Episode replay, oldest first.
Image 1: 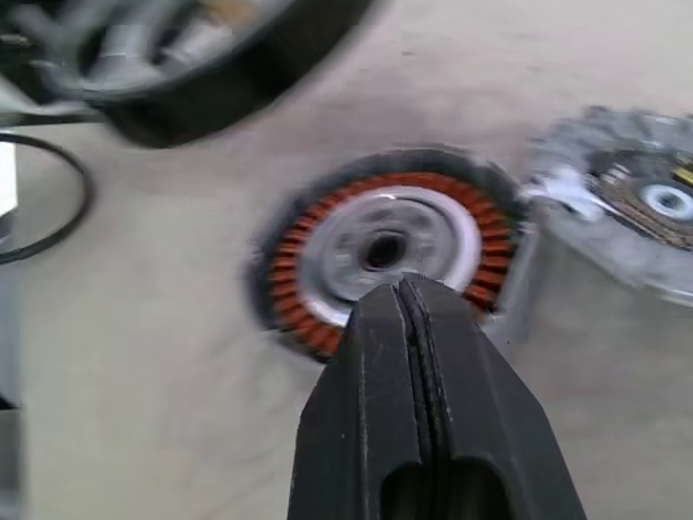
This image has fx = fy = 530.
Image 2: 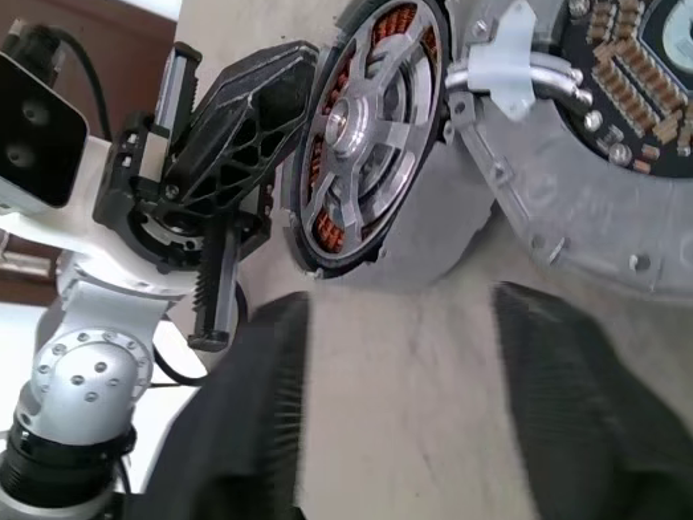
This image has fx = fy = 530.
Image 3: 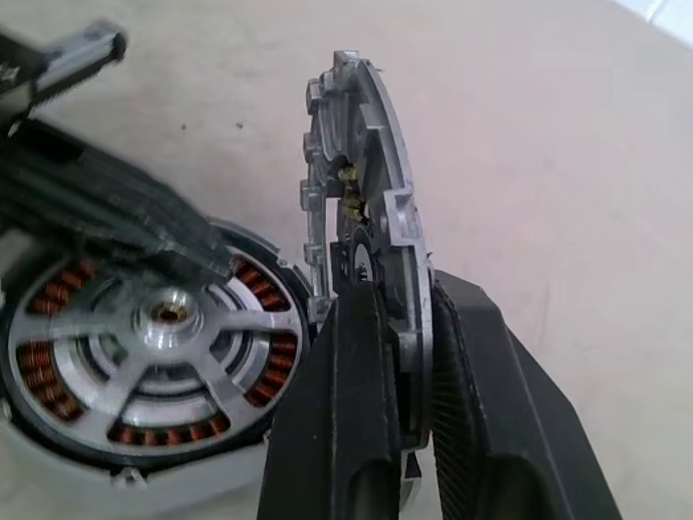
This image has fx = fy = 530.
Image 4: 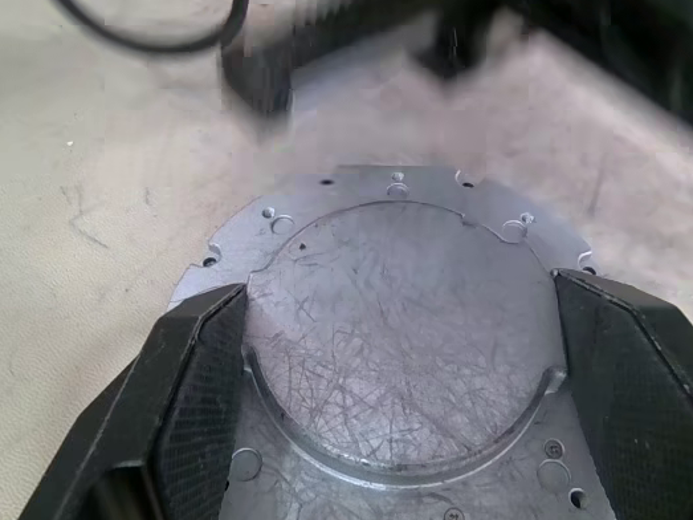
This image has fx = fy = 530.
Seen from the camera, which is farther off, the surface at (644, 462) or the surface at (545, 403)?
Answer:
The surface at (545, 403)
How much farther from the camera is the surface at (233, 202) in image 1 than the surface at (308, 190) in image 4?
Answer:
115mm
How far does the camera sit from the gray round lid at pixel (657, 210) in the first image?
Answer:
157mm
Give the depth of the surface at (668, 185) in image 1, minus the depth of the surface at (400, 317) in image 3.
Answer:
87mm
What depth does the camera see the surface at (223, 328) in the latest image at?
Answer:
90mm
